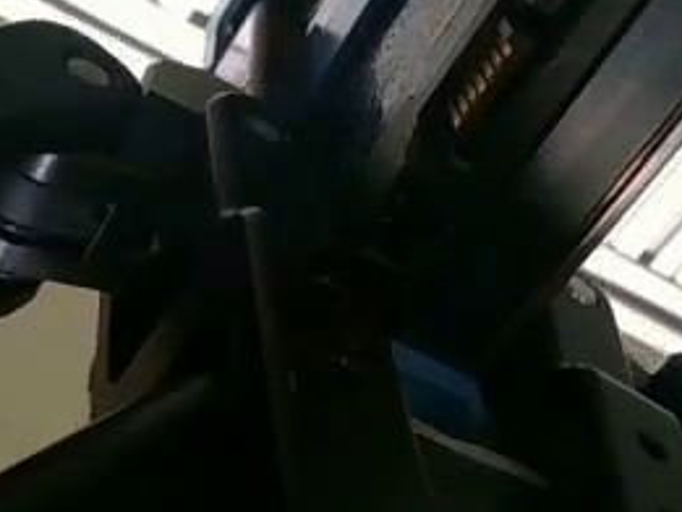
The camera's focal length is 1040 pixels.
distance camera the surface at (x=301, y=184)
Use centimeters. 11.5 centimetres.
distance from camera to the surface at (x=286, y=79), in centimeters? 14.9 centimetres.
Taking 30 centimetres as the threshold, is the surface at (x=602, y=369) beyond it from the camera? No.
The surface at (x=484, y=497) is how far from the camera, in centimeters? 9.3 centimetres.
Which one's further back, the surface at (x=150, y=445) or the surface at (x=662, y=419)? The surface at (x=662, y=419).
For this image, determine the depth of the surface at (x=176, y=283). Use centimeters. 11.2 centimetres.
